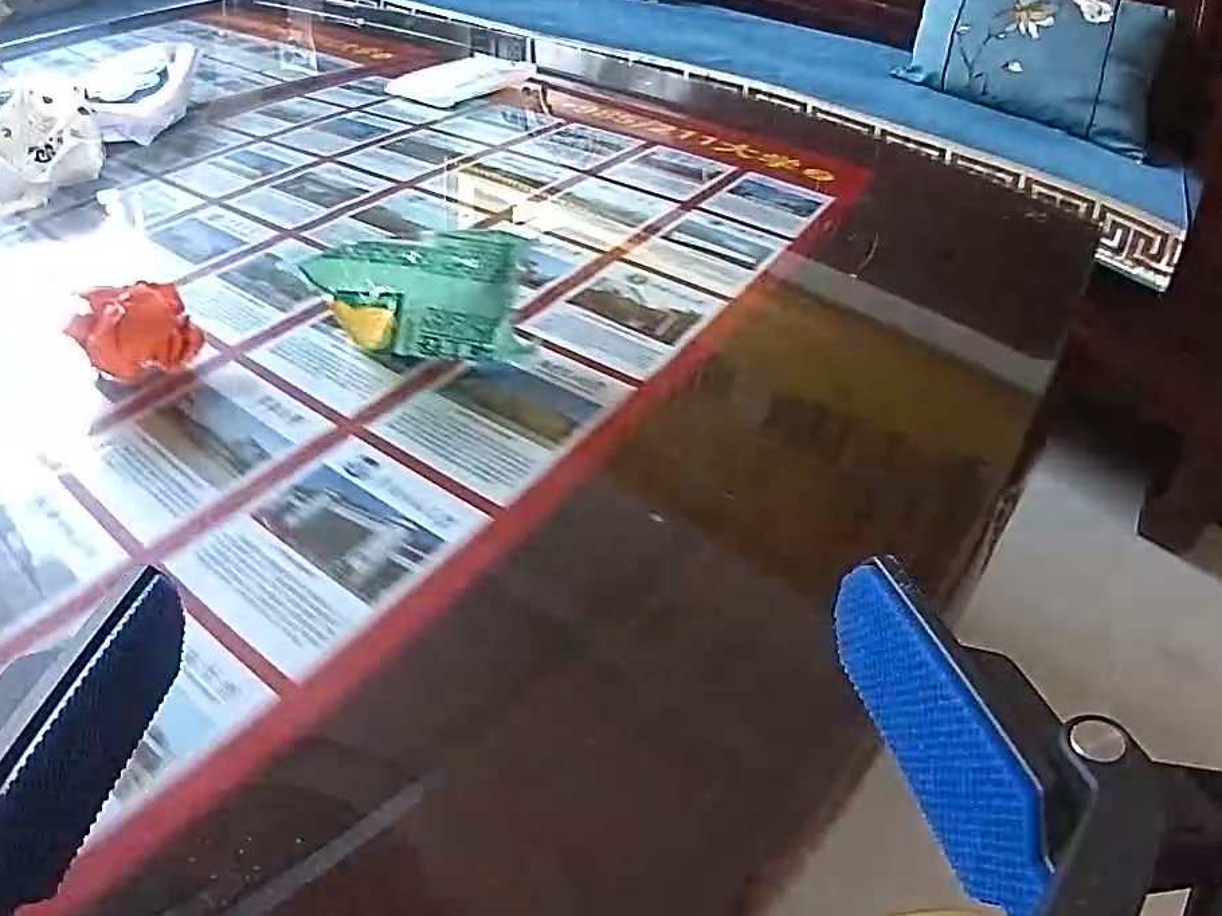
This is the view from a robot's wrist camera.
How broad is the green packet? about 5.3 cm
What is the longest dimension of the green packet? about 8.2 cm
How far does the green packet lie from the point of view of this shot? about 36.7 cm
